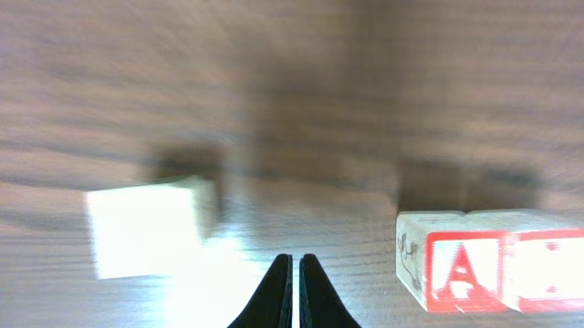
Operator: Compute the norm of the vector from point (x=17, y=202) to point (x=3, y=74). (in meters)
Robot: roughly 0.063 m
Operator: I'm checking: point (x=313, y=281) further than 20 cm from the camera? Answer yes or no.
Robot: No
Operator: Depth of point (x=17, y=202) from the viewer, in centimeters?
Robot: About 14.4 cm from the camera.
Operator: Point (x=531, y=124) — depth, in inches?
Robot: It's roughly 5.8 in from the lens.
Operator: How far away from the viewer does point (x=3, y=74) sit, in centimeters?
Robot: Close to 14.2 cm.
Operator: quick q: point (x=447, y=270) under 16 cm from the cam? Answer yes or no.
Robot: Yes
